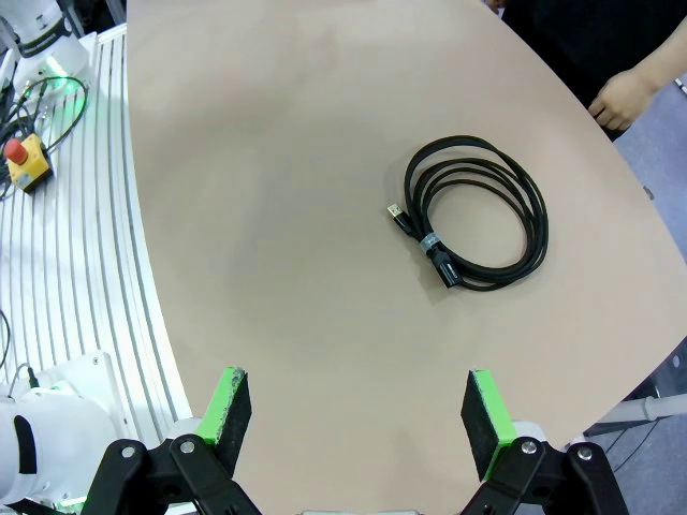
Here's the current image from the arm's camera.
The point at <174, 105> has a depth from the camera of 0.432 meters.
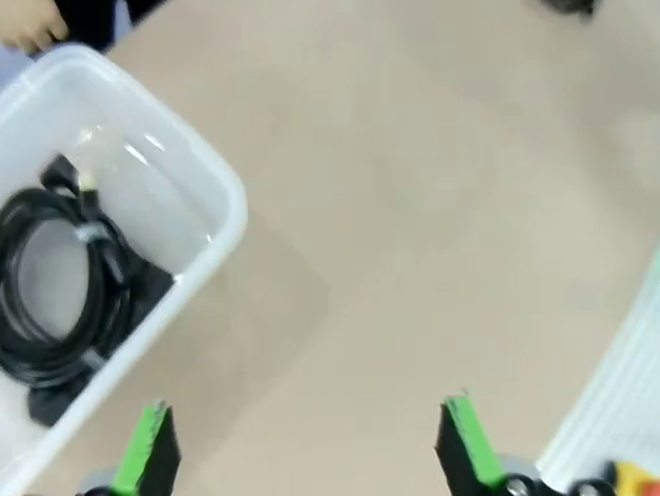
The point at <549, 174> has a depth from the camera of 0.467 meters.
